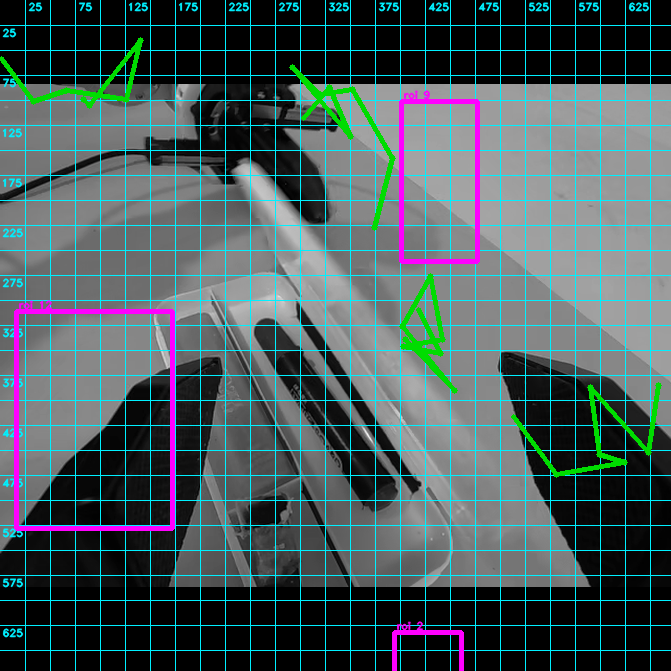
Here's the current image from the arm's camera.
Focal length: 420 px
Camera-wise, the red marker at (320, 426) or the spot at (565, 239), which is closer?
red marker at (320, 426)

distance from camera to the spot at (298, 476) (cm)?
19.8

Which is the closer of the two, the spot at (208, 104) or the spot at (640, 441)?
spot at (640, 441)

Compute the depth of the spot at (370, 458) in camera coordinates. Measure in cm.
20.0

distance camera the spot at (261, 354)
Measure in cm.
25.0

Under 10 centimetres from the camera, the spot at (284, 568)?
no

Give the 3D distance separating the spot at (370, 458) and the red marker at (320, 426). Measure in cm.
3.0

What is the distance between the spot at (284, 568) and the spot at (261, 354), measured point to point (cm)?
12.1

